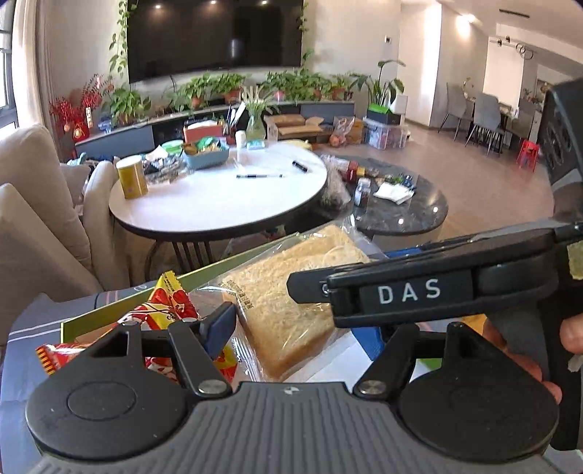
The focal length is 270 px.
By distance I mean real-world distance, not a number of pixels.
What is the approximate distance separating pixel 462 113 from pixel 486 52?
1874 mm

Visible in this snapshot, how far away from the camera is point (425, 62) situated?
2997 millimetres

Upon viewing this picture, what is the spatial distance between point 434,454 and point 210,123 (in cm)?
121.7

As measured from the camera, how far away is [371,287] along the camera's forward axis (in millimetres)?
78

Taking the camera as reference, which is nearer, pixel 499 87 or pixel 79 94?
pixel 79 94

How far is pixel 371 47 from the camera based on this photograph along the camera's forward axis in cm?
241.7

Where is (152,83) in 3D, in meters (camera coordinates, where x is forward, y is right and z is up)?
(1.761, -1.158, 1.331)

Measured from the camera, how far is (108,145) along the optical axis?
1670 mm

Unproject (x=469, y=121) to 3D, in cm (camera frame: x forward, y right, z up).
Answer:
(339.8, 288.5, 197.5)

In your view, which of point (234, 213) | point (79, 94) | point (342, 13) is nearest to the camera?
point (234, 213)

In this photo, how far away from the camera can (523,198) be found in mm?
2025

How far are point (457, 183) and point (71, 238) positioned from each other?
8.445 feet

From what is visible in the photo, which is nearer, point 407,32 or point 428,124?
point 407,32

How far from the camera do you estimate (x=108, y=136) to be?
1.63 meters

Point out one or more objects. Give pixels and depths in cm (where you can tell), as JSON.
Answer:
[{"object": "red-and-yellow snack bag", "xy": [171, 303], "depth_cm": 18.1}, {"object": "green-rimmed box", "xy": [203, 274]}]

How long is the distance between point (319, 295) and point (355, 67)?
10.407 feet

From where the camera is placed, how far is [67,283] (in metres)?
0.40

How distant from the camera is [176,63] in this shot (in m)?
1.74
